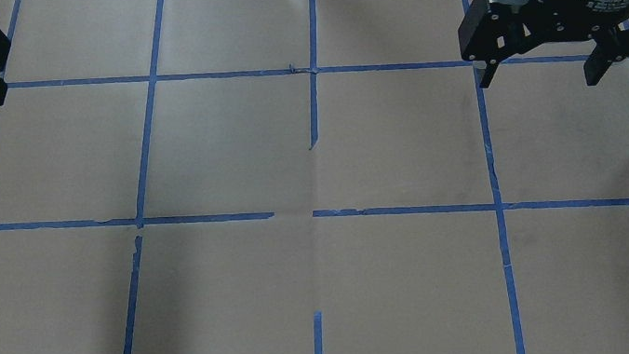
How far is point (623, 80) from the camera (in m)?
0.943
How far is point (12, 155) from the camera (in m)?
0.949
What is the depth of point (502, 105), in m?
0.940
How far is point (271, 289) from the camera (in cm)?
84.0
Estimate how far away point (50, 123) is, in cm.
97.1
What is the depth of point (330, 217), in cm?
87.6
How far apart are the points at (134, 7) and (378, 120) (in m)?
0.442
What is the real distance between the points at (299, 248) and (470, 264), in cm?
22.4
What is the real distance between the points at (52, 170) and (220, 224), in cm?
26.7
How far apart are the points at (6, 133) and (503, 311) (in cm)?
74.7
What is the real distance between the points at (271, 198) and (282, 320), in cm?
17.4
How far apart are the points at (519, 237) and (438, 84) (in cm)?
25.8
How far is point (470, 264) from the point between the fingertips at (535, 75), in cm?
33.6
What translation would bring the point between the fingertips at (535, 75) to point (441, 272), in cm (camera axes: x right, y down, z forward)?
-2.0, 18.9, 28.0
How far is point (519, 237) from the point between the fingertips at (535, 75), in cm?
34.4
